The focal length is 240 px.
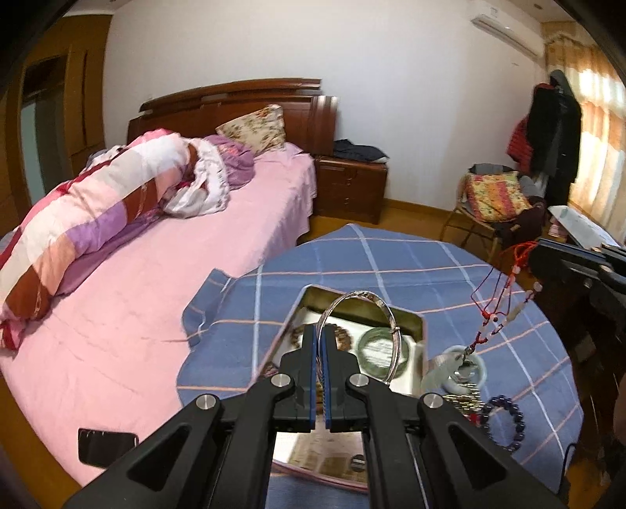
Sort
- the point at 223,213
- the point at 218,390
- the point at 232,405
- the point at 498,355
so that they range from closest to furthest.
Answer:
1. the point at 232,405
2. the point at 218,390
3. the point at 498,355
4. the point at 223,213

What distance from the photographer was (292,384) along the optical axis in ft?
0.248

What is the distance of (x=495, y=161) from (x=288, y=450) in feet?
8.586

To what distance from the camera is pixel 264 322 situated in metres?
0.284

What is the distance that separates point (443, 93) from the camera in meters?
1.403

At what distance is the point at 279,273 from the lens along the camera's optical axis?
35.6cm

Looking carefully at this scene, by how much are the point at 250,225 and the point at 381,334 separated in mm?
633

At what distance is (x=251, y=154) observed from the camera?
1130 mm

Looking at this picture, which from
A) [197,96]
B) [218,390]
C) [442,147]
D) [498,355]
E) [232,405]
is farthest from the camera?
[442,147]

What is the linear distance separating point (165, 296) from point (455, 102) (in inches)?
92.77

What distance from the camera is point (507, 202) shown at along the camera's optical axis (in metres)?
1.086

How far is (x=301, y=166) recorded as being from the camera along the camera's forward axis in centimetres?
140.7

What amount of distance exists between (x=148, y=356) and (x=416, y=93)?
2.272 m

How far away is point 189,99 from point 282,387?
235.0 centimetres

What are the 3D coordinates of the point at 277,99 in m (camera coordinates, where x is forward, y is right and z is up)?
(1.471, -0.282, 1.286)

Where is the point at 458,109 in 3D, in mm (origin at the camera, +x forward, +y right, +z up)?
(1461, 1240, 1393)

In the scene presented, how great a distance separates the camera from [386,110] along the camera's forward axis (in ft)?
5.260

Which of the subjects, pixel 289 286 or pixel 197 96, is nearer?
pixel 289 286

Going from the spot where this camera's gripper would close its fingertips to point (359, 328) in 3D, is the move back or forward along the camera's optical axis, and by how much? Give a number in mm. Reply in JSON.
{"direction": "forward", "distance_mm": 161}

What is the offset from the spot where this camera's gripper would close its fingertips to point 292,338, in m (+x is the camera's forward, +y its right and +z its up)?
(0.134, -0.026, -0.043)

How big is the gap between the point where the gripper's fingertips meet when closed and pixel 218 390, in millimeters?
153

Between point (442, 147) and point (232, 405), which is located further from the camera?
point (442, 147)

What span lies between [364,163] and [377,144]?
402 millimetres

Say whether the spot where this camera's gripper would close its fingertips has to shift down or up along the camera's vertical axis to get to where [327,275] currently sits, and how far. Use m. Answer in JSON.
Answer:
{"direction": "up", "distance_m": 0.027}

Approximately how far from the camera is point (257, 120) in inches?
56.13

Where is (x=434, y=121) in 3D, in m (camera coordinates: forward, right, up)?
(1.586, 1.020, 1.270)
